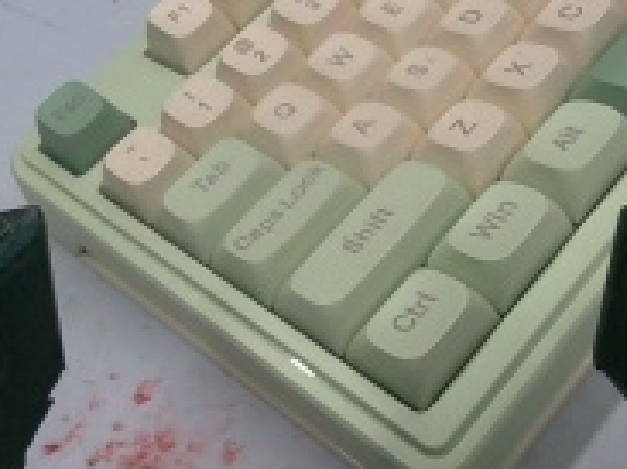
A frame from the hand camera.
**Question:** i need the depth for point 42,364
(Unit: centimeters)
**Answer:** 9.7 cm

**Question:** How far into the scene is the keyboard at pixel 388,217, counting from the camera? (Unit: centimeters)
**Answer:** 14.3 cm

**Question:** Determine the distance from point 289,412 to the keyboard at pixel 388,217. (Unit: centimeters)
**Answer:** 4.5 cm

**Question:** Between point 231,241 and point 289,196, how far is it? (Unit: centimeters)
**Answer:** 1.5 cm

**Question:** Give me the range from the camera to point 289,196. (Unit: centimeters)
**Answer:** 15.3 cm

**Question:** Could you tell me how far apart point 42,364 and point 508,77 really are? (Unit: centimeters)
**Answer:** 10.8 cm

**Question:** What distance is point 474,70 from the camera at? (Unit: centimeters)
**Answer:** 16.6 cm

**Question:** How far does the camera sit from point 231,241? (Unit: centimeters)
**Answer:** 14.9 cm

